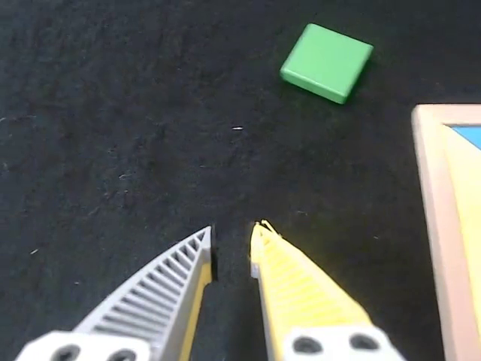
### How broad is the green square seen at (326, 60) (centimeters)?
3.6 centimeters.

